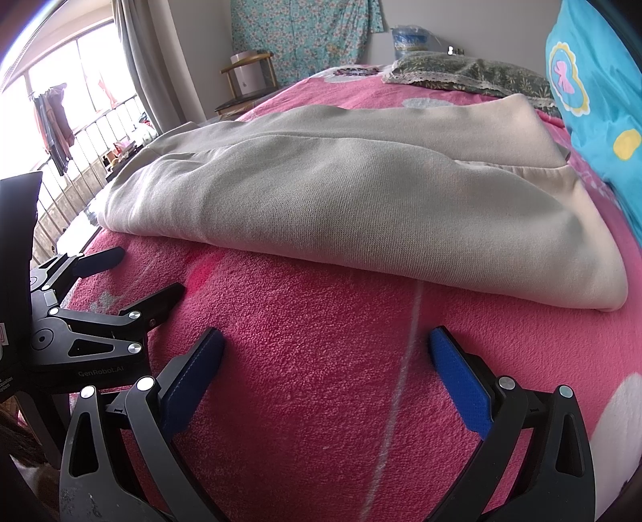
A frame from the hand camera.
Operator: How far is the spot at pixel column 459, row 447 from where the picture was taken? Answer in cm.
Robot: About 6.1 centimetres.
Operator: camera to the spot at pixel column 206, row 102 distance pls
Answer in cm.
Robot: About 200.7 centimetres.
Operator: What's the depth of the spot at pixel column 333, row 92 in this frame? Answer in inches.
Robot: About 16.6 inches.
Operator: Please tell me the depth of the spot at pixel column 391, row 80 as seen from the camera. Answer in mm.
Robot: About 382 millimetres.
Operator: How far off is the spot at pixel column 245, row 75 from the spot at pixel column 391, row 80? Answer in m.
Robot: About 2.592 metres.
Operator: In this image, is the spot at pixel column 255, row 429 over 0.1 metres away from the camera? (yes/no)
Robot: No.
